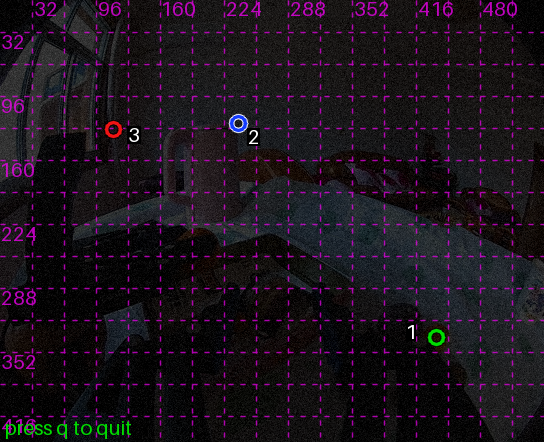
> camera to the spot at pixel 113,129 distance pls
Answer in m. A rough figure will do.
roughly 1.4 metres
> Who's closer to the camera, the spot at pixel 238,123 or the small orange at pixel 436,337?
the small orange at pixel 436,337
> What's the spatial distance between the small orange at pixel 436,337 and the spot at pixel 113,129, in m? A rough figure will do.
roughly 2.4 metres
